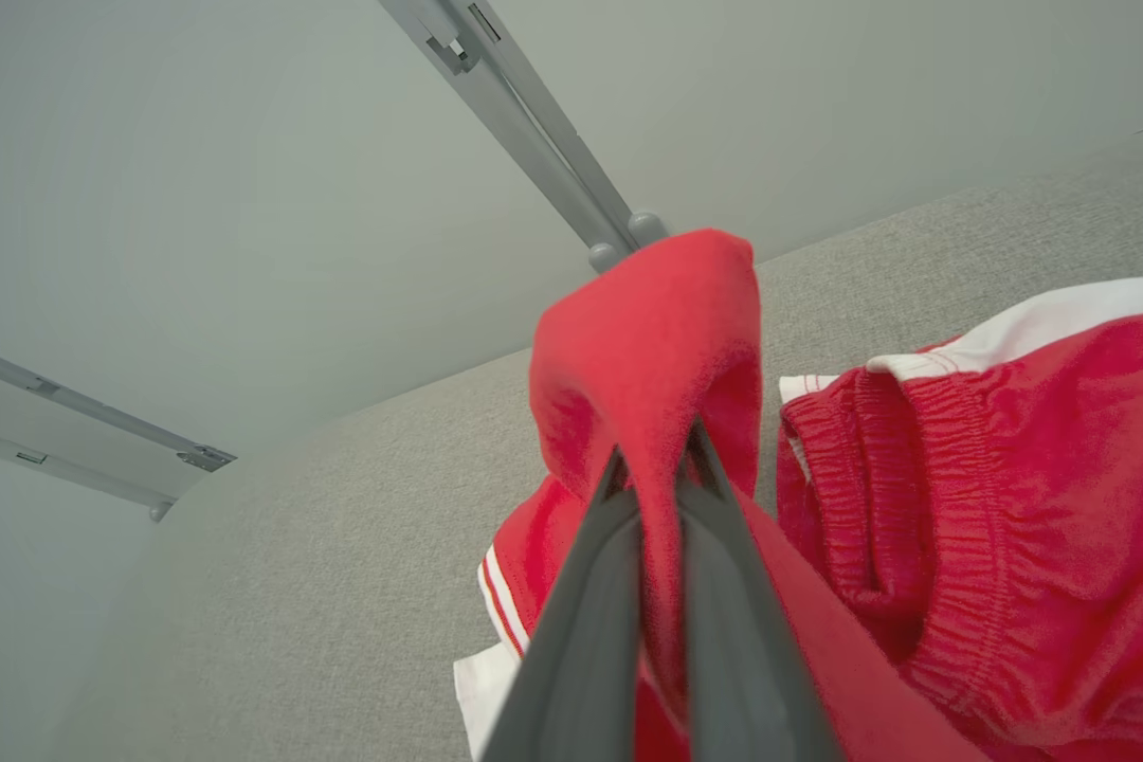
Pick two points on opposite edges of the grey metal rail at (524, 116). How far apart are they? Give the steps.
Actual span ≈ 7.2 cm
Endpoints: (496, 139), (552, 94)
Span in pixels = √((552 − 496)² + (139 − 94)²) = 72 px
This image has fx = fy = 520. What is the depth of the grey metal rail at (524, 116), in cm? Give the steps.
Distance = focal length × actual span / span in pixels = 520 × 7.2 / 72 = 52.0 cm
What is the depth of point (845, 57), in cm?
47.1
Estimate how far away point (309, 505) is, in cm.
35.1
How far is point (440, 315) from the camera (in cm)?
71.6
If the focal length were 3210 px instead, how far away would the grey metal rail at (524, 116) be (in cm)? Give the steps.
Distance = focal length × actual span / span in pixels = 3210 × 7.2 / 72 = 321.0 cm
